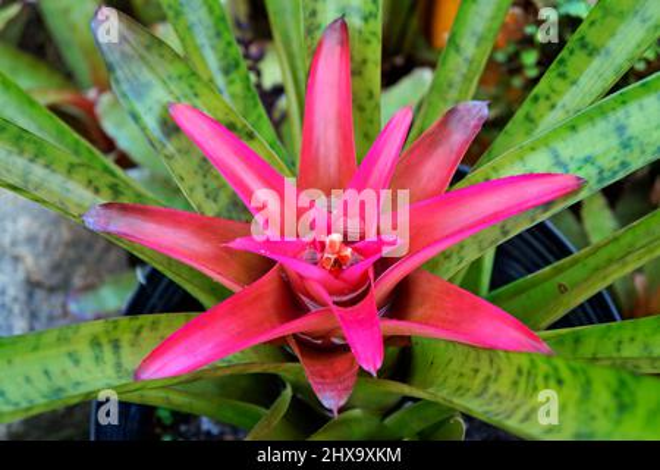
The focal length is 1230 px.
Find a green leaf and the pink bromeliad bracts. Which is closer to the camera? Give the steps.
Green leaf: at (148, 109), depth: about 42.4 cm
Pink bromeliad bracts: at (336, 266), depth: about 36.3 cm
Depths: 36.3 < 42.4
Answer: pink bromeliad bracts
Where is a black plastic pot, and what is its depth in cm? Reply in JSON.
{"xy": [505, 270], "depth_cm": 58.2}
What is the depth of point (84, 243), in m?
0.684
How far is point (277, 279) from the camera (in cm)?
37.9
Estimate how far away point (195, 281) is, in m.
0.436
